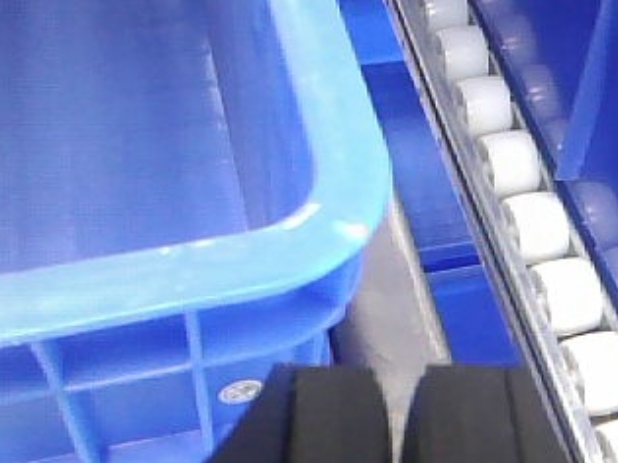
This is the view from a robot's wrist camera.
- Assess if the surface at (375,316) is at a larger distance from the camera than the surface at (452,130). Yes or no?
- no
- Is the surface at (55,336) less than 88 millimeters out from the lens? Yes or no?
- no
- Which is the more faraway one, the surface at (183,316) or the surface at (546,97)? Tell me briefly.
- I'd go with the surface at (546,97).
